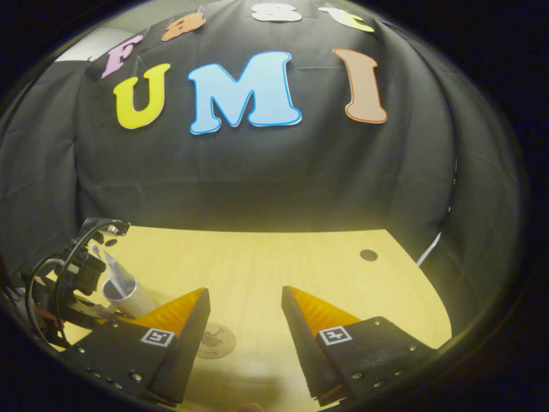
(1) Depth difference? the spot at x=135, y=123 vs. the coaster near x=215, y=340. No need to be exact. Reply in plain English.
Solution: Around 30 cm deeper.
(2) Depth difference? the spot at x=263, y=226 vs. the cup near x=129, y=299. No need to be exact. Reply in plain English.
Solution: Around 44 cm deeper.
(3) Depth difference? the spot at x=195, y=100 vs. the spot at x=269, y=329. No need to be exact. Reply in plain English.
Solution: Around 23 cm deeper.
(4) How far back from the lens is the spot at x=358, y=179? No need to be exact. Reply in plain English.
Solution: Approximately 53 cm.
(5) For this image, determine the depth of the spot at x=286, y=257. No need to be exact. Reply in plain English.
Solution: It's about 49 cm away.
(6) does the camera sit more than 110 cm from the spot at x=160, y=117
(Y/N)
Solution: N
